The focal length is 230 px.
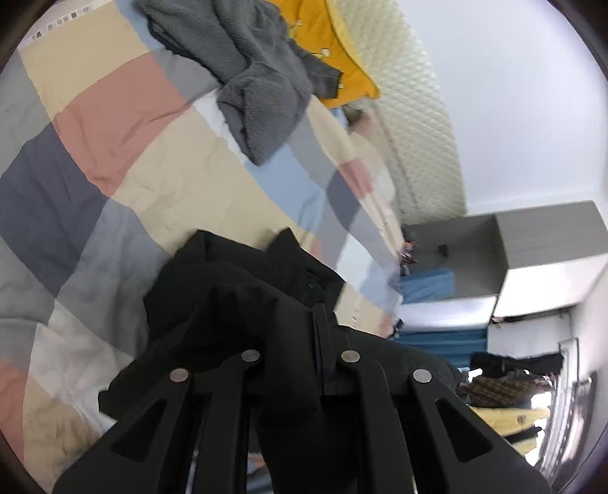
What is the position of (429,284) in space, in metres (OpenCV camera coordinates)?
(0.790, 0.209, 1.274)

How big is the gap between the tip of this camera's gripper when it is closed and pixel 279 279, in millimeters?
258

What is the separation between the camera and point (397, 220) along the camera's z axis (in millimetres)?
1117

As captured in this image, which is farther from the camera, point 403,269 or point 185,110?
point 403,269

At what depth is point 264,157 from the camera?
0.447 m

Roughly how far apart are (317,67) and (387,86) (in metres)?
0.392

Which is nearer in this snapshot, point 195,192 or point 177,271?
point 177,271

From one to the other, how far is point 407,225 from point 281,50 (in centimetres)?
134.2

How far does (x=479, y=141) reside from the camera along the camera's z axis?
887 mm

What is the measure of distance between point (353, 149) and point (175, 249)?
0.668 metres

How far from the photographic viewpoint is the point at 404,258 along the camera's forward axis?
1.636m

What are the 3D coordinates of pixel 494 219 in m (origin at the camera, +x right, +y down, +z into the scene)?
(1.271, -0.204, 1.137)

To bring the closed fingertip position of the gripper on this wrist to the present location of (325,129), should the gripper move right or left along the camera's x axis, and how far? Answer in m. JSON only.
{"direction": "right", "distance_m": 0.074}

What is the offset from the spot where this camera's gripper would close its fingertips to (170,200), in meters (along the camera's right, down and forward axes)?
(-0.180, -0.104, 0.152)

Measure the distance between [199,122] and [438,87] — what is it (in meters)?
1.021

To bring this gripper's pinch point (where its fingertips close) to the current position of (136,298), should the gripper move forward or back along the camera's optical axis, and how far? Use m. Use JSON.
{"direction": "forward", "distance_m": 0.086}

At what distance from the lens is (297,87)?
1.433 feet

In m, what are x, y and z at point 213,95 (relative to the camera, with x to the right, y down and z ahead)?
(-0.164, -0.290, 0.349)

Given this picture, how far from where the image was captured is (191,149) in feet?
1.041

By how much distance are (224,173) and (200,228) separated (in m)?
0.112

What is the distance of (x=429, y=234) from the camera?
1480 mm

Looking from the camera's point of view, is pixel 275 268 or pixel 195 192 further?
pixel 275 268

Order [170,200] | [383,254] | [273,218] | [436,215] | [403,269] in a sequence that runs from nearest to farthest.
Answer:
1. [170,200]
2. [273,218]
3. [383,254]
4. [436,215]
5. [403,269]

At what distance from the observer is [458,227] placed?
4.379 feet

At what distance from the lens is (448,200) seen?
1.196 meters

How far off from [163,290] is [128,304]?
0.051 meters

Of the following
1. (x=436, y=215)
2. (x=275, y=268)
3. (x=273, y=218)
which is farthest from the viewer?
(x=436, y=215)
